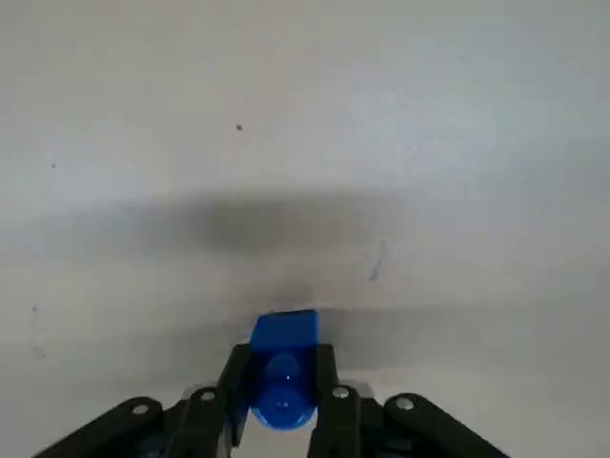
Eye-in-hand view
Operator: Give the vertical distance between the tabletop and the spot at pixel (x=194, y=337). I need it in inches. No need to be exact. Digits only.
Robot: 0
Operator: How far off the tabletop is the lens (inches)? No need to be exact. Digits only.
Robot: 7
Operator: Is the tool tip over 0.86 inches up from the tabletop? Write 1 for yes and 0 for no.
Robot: 1.
